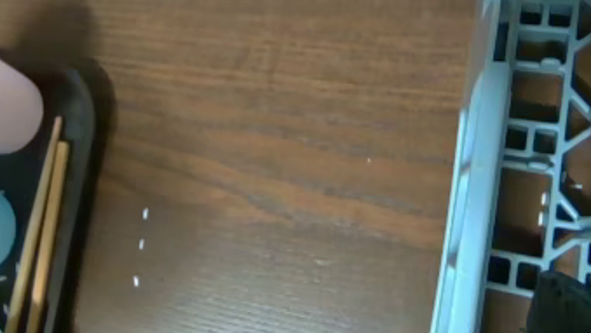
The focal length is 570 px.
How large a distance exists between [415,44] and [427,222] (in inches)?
4.02

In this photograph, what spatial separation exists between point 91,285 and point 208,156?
113 millimetres

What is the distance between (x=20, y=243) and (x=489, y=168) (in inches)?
12.01

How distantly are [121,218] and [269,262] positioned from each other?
10.3 cm

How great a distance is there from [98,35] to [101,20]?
0.012 metres

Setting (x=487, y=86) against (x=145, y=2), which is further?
(x=145, y=2)

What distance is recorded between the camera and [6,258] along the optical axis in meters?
0.374

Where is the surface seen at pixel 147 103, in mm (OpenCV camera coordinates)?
(-99, -42, 369)

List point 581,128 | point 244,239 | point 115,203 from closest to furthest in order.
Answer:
point 581,128 < point 244,239 < point 115,203

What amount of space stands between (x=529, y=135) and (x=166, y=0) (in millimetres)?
241

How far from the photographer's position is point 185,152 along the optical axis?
1.175 ft

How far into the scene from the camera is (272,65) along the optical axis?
0.352 metres

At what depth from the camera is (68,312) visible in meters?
0.363

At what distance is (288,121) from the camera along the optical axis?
345 mm

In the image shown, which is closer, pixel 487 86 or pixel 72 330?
pixel 487 86

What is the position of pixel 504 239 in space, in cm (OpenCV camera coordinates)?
(10.5, 3.6, 30.3)

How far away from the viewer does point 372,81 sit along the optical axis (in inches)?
13.23

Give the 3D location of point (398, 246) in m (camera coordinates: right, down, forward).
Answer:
(0.055, 0.043, 0.322)

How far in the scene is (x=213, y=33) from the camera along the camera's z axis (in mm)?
365

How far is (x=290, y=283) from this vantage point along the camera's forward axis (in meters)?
0.333

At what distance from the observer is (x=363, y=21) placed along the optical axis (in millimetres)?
342

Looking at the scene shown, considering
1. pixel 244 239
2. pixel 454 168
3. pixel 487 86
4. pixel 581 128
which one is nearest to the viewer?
pixel 487 86

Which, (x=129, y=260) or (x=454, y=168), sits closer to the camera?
(x=454, y=168)
